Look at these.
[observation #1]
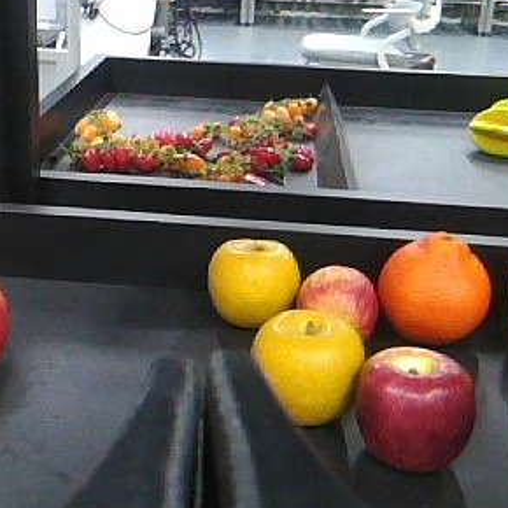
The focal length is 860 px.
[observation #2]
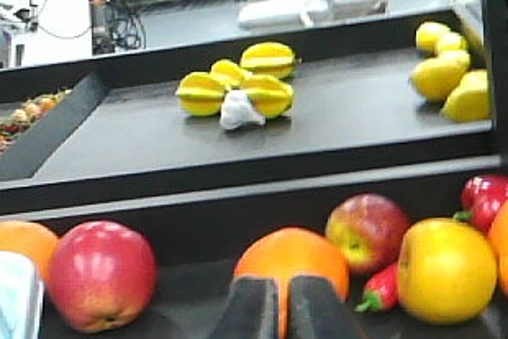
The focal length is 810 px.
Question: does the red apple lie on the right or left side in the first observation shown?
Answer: right

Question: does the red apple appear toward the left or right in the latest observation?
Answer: left

